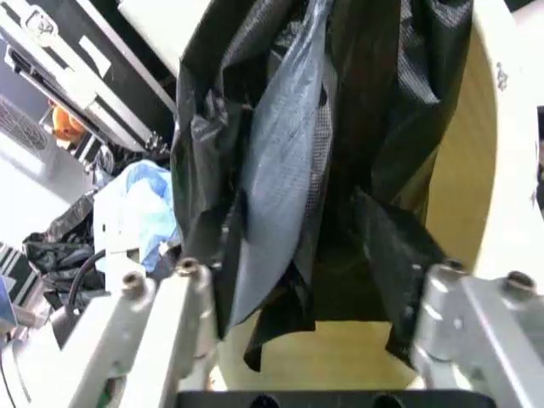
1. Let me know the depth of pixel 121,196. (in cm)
75.7
